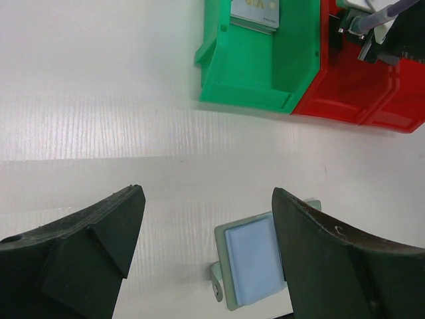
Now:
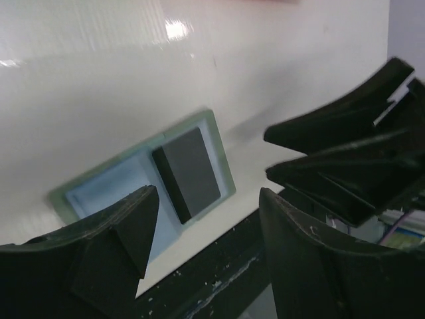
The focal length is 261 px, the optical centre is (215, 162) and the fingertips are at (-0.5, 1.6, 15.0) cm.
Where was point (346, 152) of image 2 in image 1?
out of view
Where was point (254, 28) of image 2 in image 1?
[358, 150]
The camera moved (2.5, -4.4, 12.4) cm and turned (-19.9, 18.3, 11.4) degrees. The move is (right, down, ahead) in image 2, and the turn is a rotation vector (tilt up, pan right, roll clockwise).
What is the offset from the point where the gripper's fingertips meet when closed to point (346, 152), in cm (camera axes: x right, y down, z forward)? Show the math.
Same point in image 1: out of view, so can't triangulate
Depth ≈ 17.9 cm
Right of the camera = (x − centre x) × depth / focal length = (346 − 215) × 17.9 / 261 = 9.0 cm
Down from the camera = (y − centre y) × depth / focal length = (152 − 162) × 17.9 / 261 = -0.7 cm
Offset = (right, down, depth) − fingertips = (9.0, -0.7, 17.9) − (-0.5, 1.6, 15.0) = (9.5, -2.3, 2.9) cm
Between the fingers? no
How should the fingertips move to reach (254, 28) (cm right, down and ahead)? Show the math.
Same point in image 1: (358, 150)
Lens distortion: small, but there's too little parallax to triangulate reliably
Depth ≈ 29.2 cm
Right of the camera = (x − centre x) × depth / focal length = (254 − 215) × 29.2 / 261 = 4.4 cm
Down from the camera = (y − centre y) × depth / focal length = (28 − 162) × 29.2 / 261 = -15.0 cm
Offset = (right, down, depth) − fingertips = (4.4, -15.0, 29.2) − (-0.5, 1.6, 15.0) = (4.9, -16.6, 14.2) cm
Between the fingers? no
